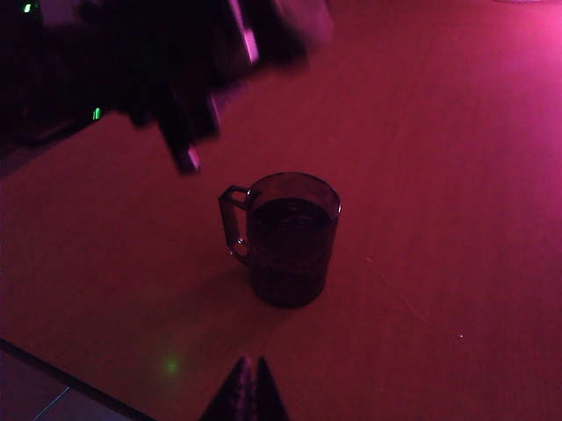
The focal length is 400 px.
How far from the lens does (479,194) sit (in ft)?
1.604

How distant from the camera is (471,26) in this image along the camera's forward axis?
0.942 m

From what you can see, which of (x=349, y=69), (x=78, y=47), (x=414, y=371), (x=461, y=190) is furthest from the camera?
(x=349, y=69)

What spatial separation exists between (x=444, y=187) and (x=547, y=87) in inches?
15.59

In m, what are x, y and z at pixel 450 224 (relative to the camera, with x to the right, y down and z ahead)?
(0.184, 0.018, 0.448)

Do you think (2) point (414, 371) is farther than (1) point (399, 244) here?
No

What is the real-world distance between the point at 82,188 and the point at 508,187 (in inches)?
20.49

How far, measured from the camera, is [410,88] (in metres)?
0.698

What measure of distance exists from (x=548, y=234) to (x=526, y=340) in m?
0.153

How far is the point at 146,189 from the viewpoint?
1.576ft

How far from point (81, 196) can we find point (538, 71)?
2.692 feet

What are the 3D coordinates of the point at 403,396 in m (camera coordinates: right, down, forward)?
(0.090, 0.144, 0.307)

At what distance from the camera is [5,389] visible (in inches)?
11.89

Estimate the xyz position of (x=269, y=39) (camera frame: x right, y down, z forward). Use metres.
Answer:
(-0.010, -0.104, 0.246)

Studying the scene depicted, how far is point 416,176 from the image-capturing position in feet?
1.678

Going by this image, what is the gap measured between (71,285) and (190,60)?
253mm

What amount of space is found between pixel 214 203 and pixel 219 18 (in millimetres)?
262

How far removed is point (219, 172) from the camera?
1.672ft

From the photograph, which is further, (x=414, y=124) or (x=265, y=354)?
(x=414, y=124)

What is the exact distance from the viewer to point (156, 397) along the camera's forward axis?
11.88 inches

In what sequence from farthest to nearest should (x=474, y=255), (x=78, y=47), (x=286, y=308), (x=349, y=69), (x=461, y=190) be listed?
(x=349, y=69) → (x=461, y=190) → (x=474, y=255) → (x=286, y=308) → (x=78, y=47)

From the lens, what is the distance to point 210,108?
279 mm

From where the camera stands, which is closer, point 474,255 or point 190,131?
point 190,131
